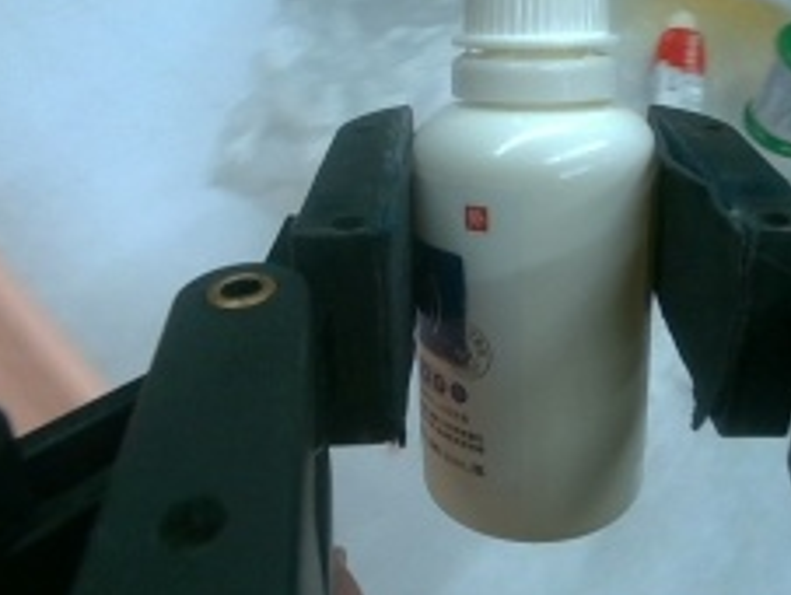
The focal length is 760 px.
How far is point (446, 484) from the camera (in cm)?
9.6
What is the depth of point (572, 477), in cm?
8.9
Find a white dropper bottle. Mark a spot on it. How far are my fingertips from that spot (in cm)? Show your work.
Where the fingertips would meet: at (524, 188), depth ≈ 10.8 cm
White dropper bottle: at (530, 274), depth ≈ 8.1 cm
Ahead = object depth − fingertip depth = 8.1 − 10.8 = -2.7 cm
Right of the fingertips ≈ -0.1 cm
Down from the fingertips ≈ 1.0 cm
Distance = √(ahead² + right² + down²) = √((-2.7)² + (-0.1)² + 1.0²) = 2.9 cm
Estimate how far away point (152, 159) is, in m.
0.295
